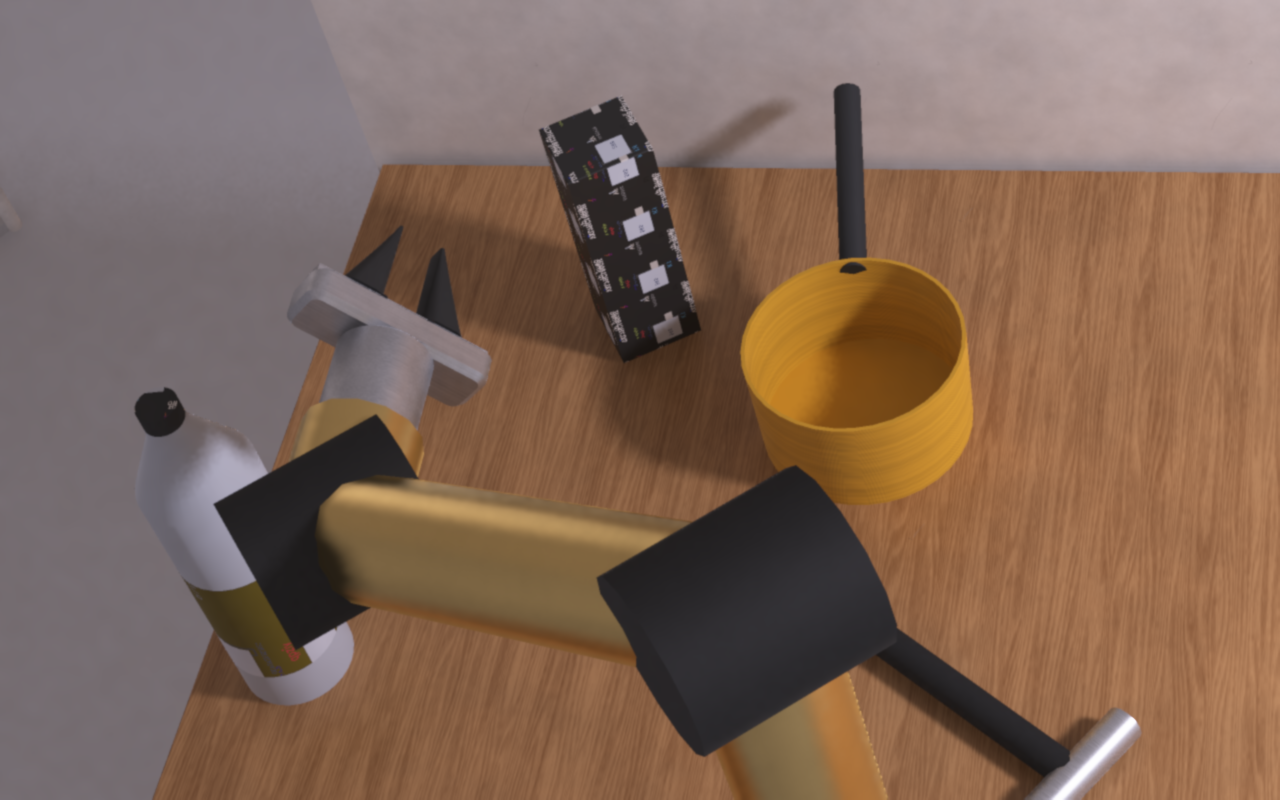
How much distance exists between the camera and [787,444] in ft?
5.662

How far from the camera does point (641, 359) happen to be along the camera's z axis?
188.6cm

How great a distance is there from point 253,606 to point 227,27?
217.8 centimetres

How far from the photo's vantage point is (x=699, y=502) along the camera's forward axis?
5.850ft

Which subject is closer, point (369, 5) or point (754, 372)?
point (754, 372)

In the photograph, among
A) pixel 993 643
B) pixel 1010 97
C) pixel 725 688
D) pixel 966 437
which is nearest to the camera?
pixel 725 688

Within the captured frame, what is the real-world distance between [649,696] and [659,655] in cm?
64.9

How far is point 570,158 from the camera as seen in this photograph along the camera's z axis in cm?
174.1

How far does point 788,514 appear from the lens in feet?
3.502

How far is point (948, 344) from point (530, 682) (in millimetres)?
417

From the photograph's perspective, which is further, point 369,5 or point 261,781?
point 369,5

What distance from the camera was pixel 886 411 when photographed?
1.798 metres

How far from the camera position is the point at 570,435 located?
1.850m

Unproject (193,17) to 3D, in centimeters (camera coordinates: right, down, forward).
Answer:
(-71.4, -61.2, 368.5)

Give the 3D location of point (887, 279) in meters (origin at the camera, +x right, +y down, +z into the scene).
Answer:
(0.192, -0.094, 1.788)

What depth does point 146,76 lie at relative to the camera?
11.860ft

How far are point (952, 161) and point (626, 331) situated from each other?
1.072 ft

